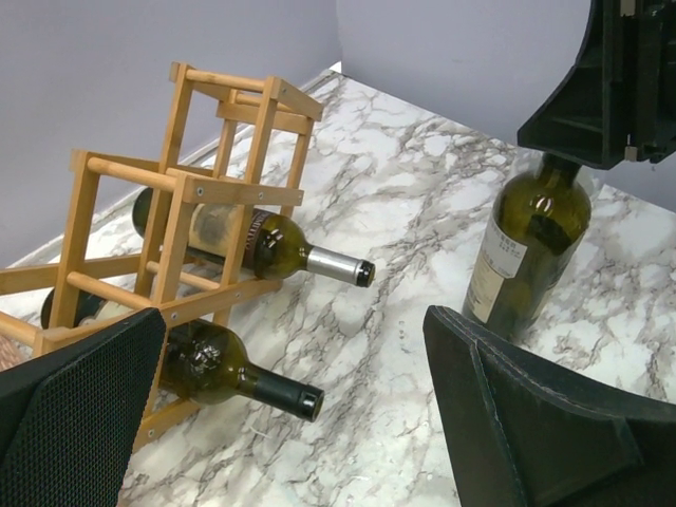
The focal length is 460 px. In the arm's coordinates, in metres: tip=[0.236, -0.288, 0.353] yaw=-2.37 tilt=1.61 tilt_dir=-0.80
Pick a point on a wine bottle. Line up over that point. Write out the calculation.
Wine bottle: at (209, 372)
Where the gripper would land: below the image
Offset right in the image ≈ -0.102 m
Offset up in the image ≈ 0.110 m
Image right, in the arm's axes = (cos(yaw), sin(yaw)) = (cos(-2.37), sin(-2.37)) = (-0.717, -0.697)
Image up, in the arm's axes = (-sin(yaw), cos(yaw)) = (0.697, -0.717)
Move = offset right · image right + offset up · image up = -0.102 · (-0.717, -0.697) + 0.110 · (0.697, -0.717) = (0.150, -0.008) m
Target = tip + move = (0.236, -0.288) + (0.150, -0.008) = (0.386, -0.296) m
Length of the move = √(0.150² + (-0.008)²) = 0.150 m
Lined up before moving (within 0.02 m)? 0.150 ≥ 0.02, so no
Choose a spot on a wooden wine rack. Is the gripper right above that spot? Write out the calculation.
Wooden wine rack: at (265, 102)
Where the gripper would land: below the image
Offset right in the image ≈ -0.045 m
Offset up in the image ≈ 0.322 m
Image right, in the arm's axes = (cos(yaw), sin(yaw)) = (cos(-2.37), sin(-2.37)) = (-0.717, -0.697)
Image up, in the arm's axes = (-sin(yaw), cos(yaw)) = (0.697, -0.717)
Move = offset right · image right + offset up · image up = -0.045 · (-0.717, -0.697) + 0.322 · (0.697, -0.717) = (0.257, -0.200) m
Target = tip + move = (0.236, -0.288) + (0.257, -0.200) = (0.493, -0.488) m
Length of the move = √(0.257² + (-0.200)²) = 0.326 m
Lined up (within 0.02 m)? 0.326 ≥ 0.02, so no
